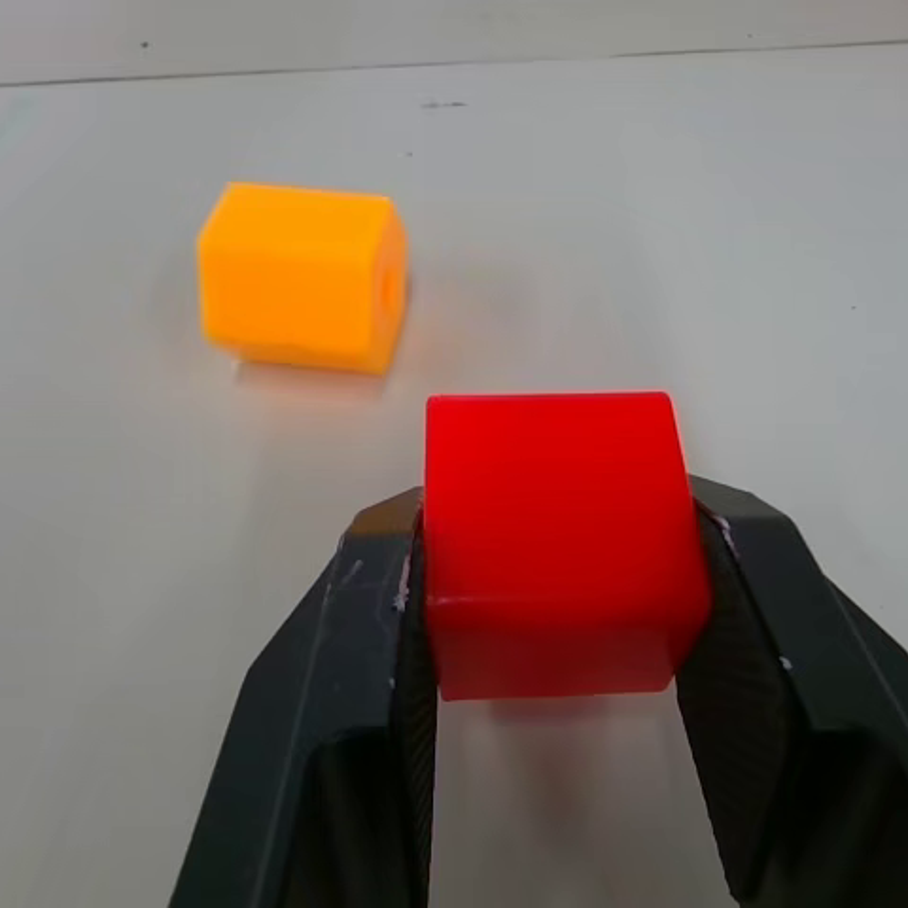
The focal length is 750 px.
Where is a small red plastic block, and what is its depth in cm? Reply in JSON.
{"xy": [568, 577], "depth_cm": 7.3}
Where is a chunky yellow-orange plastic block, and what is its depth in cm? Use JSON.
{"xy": [303, 265], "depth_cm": 12.3}
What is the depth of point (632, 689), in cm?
9.1
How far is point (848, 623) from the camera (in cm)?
6.3
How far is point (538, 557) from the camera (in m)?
0.075
